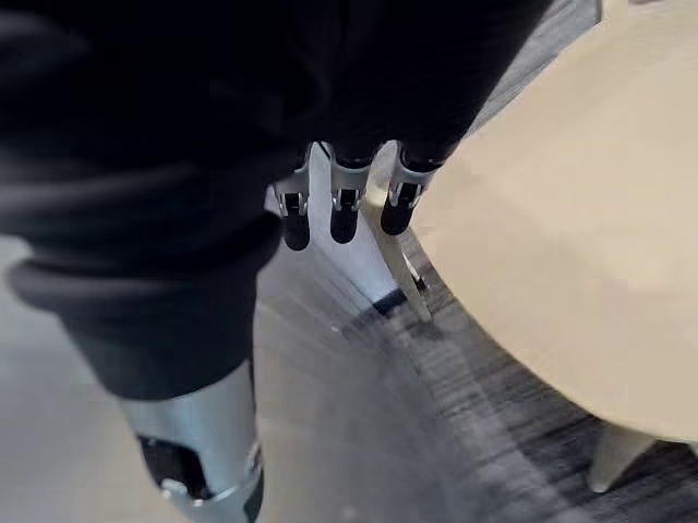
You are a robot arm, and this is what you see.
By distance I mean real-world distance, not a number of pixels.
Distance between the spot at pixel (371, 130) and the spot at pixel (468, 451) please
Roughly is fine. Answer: 886 mm
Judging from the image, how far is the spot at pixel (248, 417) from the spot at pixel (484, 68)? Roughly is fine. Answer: 85 mm
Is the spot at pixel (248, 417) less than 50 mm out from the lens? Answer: no
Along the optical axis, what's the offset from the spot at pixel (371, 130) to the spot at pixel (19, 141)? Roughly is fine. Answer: -38 mm
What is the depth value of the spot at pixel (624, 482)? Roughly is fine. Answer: 576 mm
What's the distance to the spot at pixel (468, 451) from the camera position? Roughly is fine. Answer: 774 mm
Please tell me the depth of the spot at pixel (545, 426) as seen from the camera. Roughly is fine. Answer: 709 mm
